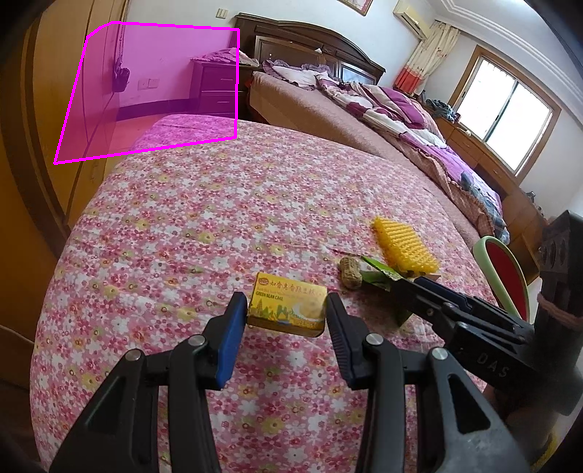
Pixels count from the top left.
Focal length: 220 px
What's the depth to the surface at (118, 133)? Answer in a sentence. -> As far as I can tell, the surface at (118, 133) is 1157 mm from the camera.
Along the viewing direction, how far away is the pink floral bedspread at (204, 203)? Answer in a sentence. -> In camera coordinates, the pink floral bedspread at (204, 203) has a depth of 201 mm.
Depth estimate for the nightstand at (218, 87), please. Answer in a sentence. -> The estimated depth of the nightstand at (218, 87) from the camera is 1332 mm.
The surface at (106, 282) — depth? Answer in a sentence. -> The surface at (106, 282) has a depth from the camera of 122 mm.
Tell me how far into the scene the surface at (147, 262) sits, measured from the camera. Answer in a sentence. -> From the viewpoint of this photo, the surface at (147, 262) is 146 mm away.
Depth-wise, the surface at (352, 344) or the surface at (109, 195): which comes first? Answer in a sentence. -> When the surface at (352, 344) and the surface at (109, 195) are compared by distance to the camera, the closer is the surface at (352, 344).
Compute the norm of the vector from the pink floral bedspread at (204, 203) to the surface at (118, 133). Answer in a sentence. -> The distance separating the pink floral bedspread at (204, 203) and the surface at (118, 133) is roughly 1695 mm.
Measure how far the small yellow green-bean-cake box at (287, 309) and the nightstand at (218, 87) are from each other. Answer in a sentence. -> The 3D distance between the small yellow green-bean-cake box at (287, 309) and the nightstand at (218, 87) comes to 1780 mm.
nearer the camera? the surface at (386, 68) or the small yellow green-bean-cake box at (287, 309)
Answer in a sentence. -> For the surface at (386, 68) versus the small yellow green-bean-cake box at (287, 309), closer to the camera is the small yellow green-bean-cake box at (287, 309).
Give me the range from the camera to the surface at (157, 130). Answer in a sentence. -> The range from the camera to the surface at (157, 130) is 269 mm.
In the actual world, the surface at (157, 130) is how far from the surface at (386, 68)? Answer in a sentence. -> The 3D distance between the surface at (157, 130) and the surface at (386, 68) comes to 3418 mm.
